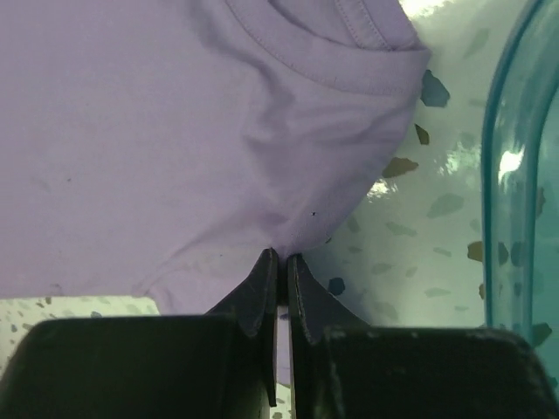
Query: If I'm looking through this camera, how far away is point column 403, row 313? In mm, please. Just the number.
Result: 234
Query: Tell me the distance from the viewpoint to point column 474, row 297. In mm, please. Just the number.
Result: 214
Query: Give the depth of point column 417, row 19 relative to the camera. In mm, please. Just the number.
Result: 164
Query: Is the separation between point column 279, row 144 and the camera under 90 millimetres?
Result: No
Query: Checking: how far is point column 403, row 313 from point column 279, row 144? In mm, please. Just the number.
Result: 143
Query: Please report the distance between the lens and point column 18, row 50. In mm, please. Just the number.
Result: 223
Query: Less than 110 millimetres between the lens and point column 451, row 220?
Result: No
